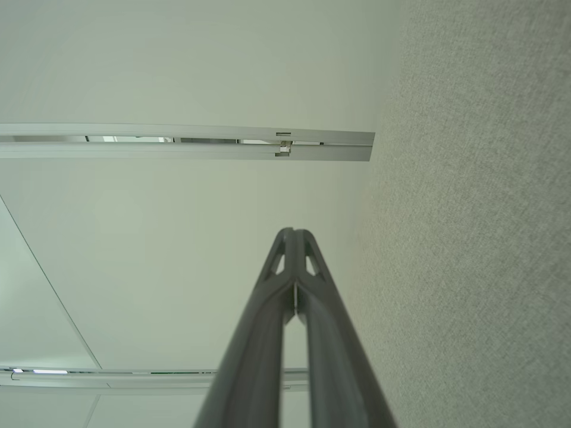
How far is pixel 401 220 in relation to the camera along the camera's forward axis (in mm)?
289

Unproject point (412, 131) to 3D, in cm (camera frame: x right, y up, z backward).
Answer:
(11.8, 7.6, -27.1)

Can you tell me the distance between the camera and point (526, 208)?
0.147 meters

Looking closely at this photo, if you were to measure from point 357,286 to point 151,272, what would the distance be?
0.608m

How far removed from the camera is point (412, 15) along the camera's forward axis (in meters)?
0.277

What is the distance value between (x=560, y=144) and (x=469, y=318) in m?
0.116

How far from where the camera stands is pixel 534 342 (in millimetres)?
142

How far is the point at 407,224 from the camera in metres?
0.278

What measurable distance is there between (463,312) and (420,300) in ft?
0.177

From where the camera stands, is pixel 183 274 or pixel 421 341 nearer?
pixel 421 341

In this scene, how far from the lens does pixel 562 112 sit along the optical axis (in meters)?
0.128

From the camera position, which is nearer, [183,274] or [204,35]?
[204,35]

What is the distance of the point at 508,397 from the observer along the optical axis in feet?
0.518

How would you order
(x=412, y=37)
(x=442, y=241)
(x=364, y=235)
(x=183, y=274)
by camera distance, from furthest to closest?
(x=183, y=274)
(x=364, y=235)
(x=412, y=37)
(x=442, y=241)

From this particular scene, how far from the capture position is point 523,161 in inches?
5.85

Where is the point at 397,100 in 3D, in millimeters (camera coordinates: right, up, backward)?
(119, 119, -308)

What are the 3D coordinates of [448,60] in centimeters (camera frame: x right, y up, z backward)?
(12.2, 11.4, -21.6)

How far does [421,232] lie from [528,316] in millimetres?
110

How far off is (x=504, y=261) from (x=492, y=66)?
114mm

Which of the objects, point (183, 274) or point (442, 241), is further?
point (183, 274)

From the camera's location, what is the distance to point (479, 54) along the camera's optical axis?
181 mm

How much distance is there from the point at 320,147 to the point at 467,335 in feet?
1.745

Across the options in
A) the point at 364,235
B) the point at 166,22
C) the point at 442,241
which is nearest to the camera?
the point at 442,241
